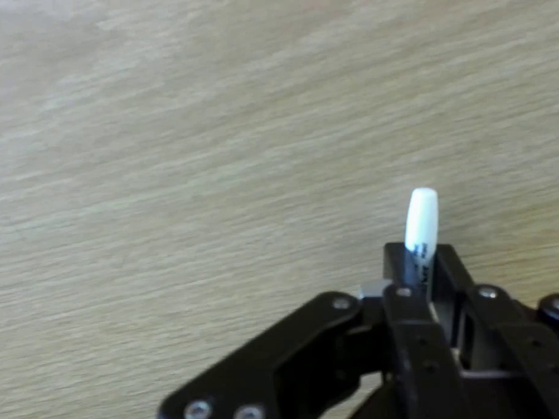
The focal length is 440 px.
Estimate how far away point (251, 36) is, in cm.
16.0
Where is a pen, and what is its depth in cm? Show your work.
Pixel: (422, 210)
Edges: (404, 240), (436, 243)
Span in pixels = sqrt((436 - 404)^2 + (243 - 240)^2) = 32 px
Actual span: about 1.1 cm
Distance from the camera = focal length * actual span / span in pixels = 440 * 1.1 / 32 = 15.1 cm
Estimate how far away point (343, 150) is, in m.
0.174
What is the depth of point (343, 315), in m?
0.115
